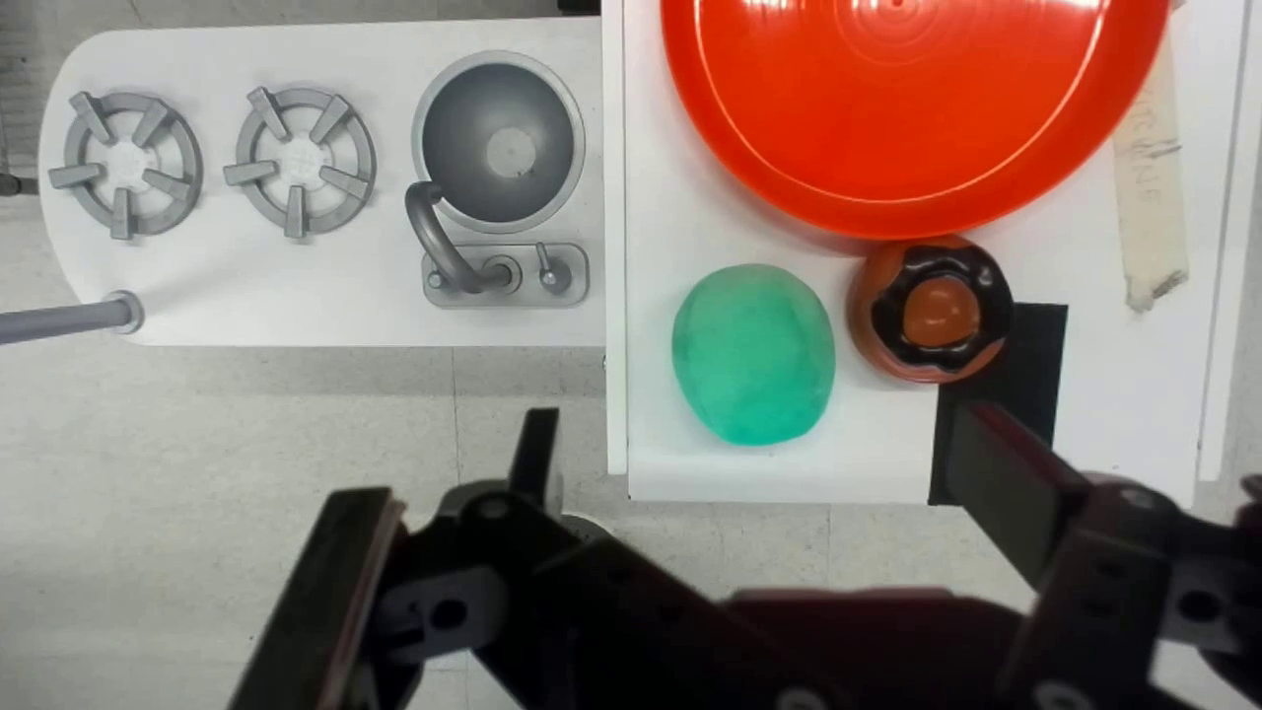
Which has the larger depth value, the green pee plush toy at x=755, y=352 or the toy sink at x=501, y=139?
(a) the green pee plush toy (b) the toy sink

(b) the toy sink

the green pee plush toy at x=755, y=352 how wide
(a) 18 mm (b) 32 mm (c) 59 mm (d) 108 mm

(c) 59 mm

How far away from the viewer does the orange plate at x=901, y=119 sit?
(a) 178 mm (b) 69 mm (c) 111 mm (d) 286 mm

(d) 286 mm

